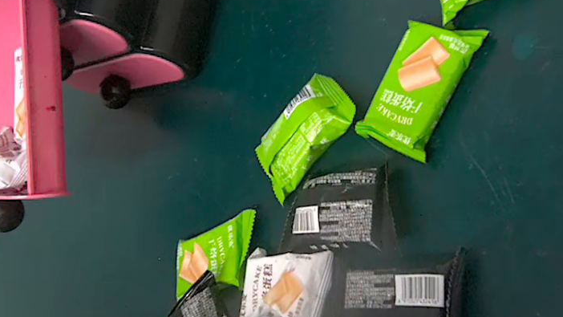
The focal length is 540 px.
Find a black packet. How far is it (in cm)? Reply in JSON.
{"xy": [401, 312], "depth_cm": 28.6}
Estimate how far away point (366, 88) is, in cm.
36.1
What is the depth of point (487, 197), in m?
0.29
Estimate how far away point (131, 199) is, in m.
0.51
